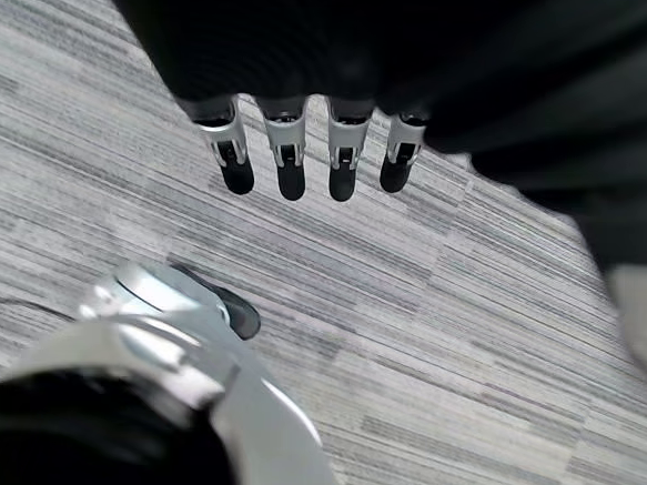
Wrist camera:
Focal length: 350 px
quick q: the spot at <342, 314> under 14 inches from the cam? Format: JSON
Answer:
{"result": false}
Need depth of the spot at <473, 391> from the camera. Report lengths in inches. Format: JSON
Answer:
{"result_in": 24.2}
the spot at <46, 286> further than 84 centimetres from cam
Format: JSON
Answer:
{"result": false}
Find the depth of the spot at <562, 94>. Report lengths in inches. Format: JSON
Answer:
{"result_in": 2.9}
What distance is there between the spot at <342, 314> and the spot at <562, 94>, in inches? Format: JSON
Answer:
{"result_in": 21.2}
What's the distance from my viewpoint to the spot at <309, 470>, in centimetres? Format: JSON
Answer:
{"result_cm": 16.9}
